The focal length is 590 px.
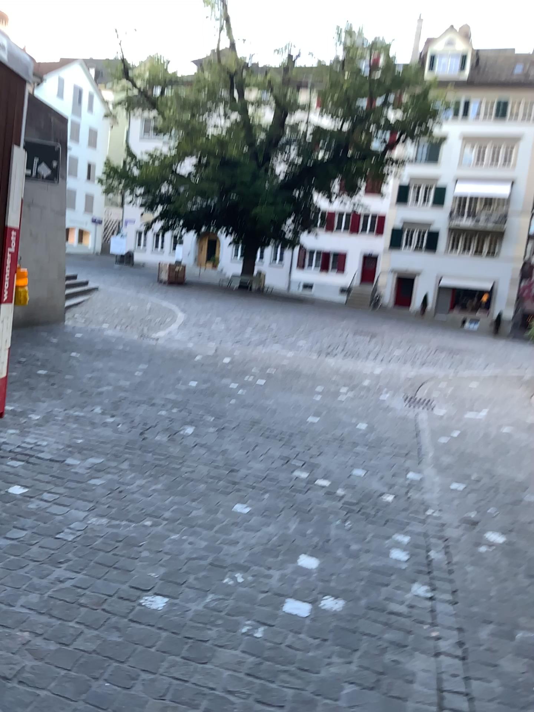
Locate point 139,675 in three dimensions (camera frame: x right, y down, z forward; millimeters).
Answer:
(-399, 1030, 1865)

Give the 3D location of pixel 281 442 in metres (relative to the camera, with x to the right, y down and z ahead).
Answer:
(0.12, 0.74, 4.67)

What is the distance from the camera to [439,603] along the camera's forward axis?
104 inches

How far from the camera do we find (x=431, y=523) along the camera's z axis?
3.55m

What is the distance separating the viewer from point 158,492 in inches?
133

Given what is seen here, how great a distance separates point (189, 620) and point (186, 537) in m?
0.68

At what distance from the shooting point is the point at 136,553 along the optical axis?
2.65m

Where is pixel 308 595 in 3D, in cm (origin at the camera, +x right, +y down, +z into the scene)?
(18, 106, 254)

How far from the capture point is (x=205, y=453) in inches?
163

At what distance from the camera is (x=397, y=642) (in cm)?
229

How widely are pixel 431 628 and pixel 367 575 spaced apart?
1.38 ft

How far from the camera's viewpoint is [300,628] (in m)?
2.28

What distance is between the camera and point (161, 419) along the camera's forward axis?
468 centimetres

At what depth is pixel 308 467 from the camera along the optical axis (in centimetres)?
423

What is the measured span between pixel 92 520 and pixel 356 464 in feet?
7.13

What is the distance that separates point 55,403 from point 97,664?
10.4ft

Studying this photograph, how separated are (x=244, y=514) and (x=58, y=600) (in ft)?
4.02
